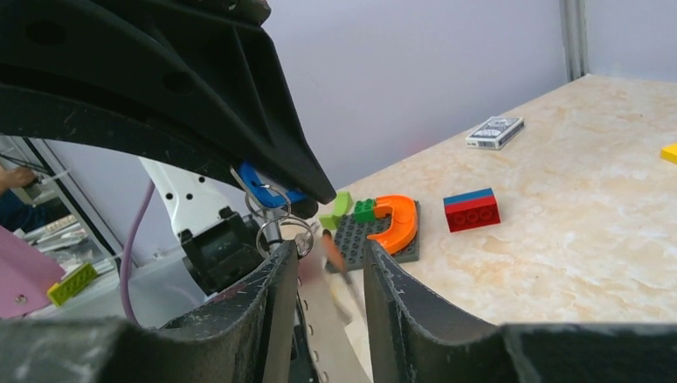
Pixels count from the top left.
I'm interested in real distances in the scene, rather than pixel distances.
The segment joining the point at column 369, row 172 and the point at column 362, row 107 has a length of 14 centimetres.
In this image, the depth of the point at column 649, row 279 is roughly 33 centimetres.
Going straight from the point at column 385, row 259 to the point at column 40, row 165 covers 71 centimetres.
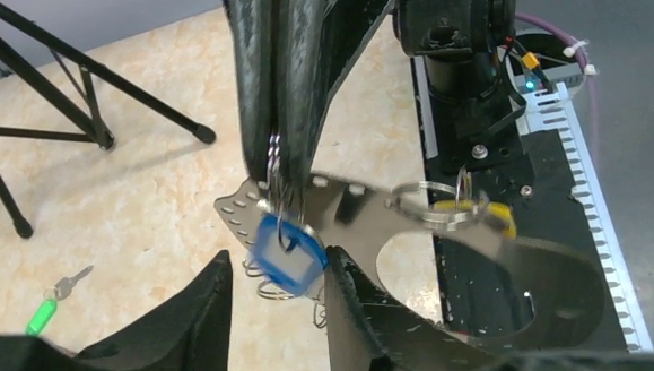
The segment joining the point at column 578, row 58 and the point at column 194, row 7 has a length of 55 centimetres.
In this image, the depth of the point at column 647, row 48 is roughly 46 centimetres.
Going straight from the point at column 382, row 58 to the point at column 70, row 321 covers 45 centimetres.
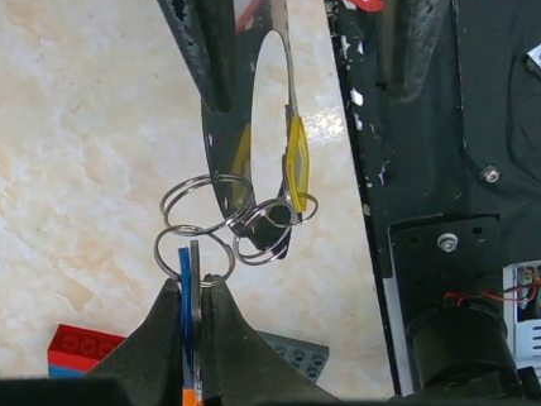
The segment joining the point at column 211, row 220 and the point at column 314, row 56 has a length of 14 centimetres.
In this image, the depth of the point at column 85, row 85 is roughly 34 centimetres.
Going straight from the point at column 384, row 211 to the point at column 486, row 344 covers 11 centimetres.
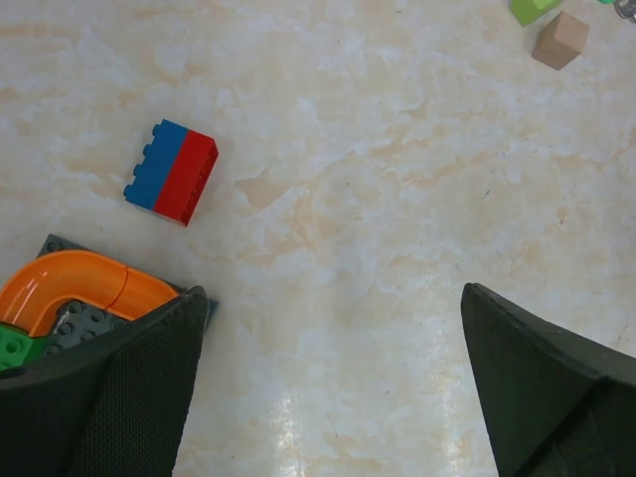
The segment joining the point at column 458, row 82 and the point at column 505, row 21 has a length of 8 centimetres.
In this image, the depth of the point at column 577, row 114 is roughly 38 centimetres.
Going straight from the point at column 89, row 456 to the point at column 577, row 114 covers 44 centimetres.
